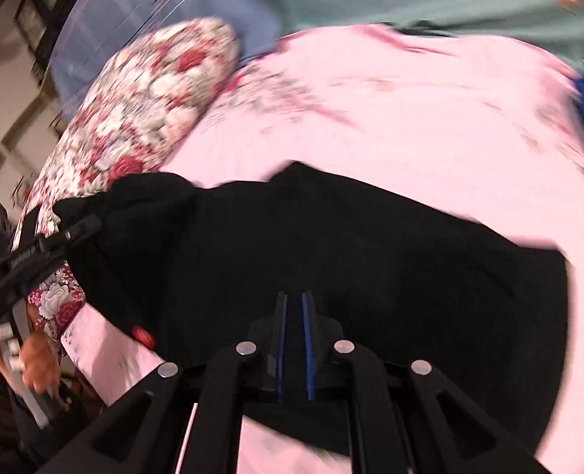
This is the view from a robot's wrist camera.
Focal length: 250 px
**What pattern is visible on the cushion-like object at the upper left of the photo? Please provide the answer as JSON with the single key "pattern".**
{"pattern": "floral"}

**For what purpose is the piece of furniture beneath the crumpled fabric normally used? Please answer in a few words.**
Sleeping or resting

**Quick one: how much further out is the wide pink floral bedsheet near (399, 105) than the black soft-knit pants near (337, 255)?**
73 millimeters

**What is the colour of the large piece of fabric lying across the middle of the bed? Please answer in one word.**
Black

